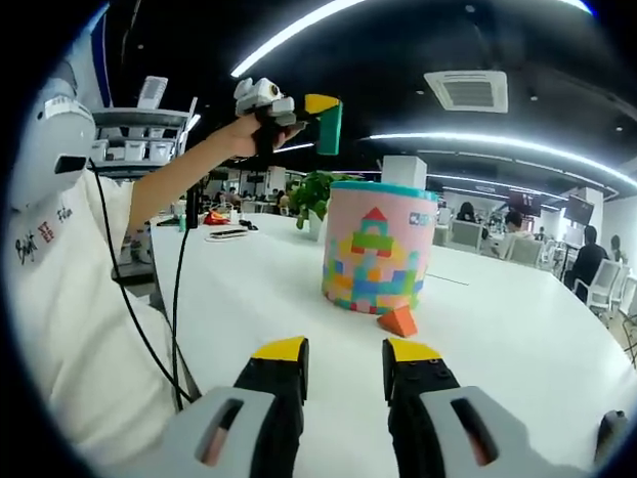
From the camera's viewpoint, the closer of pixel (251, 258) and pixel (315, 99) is pixel (315, 99).
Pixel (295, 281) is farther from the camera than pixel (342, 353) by 22 cm.
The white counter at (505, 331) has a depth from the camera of 23 cm.
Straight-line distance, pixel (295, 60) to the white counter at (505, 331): 306 cm.
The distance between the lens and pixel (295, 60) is 201 cm.
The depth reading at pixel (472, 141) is 329 cm.
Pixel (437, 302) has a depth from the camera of 36 cm.
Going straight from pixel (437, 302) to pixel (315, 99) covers 42 cm.
